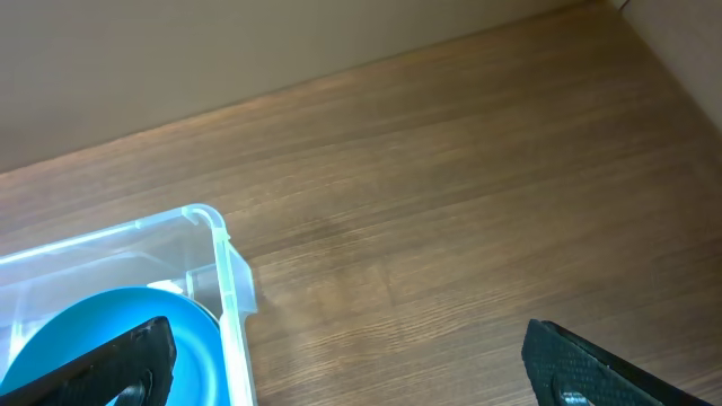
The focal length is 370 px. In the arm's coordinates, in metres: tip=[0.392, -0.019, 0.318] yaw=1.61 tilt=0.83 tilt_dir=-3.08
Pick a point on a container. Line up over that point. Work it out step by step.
Container: pixel (166, 252)
Spot straight below the gripper: (363, 350)
Offset right in the image ≈ -0.201 m
Offset up in the image ≈ 0.089 m
Image right, in the arm's axes = (cos(yaw), sin(yaw)) = (cos(1.61), sin(1.61)) = (-0.039, 0.999)
Image up, in the arm's axes = (-sin(yaw), cos(yaw)) = (-0.999, -0.039)
Move = offset right × image right + offset up × image up = -0.201 × (-0.039, 0.999) + 0.089 × (-0.999, -0.039) = (-0.081, -0.204) m
Target = tip + move = (0.392, -0.019) + (-0.081, -0.204) = (0.311, -0.223) m
Distance to move = √((-0.081)² + (-0.204)²) = 0.219 m
Lined up to begin with (within 0.02 m)? 0.219 ≥ 0.02, so no
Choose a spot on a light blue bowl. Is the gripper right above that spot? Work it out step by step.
Light blue bowl: pixel (114, 310)
Spot straight below the gripper: (363, 350)
Offset right in the image ≈ -0.253 m
Offset up in the image ≈ 0.033 m
Image right, in the arm's axes = (cos(yaw), sin(yaw)) = (cos(1.61), sin(1.61)) = (-0.039, 0.999)
Image up, in the arm's axes = (-sin(yaw), cos(yaw)) = (-0.999, -0.039)
Move = offset right × image right + offset up × image up = -0.253 × (-0.039, 0.999) + 0.033 × (-0.999, -0.039) = (-0.023, -0.254) m
Target = tip + move = (0.392, -0.019) + (-0.023, -0.254) = (0.369, -0.273) m
Distance to move = √((-0.023)² + (-0.254)²) = 0.255 m
Lined up (within 0.02 m)? 0.255 ≥ 0.02, so no
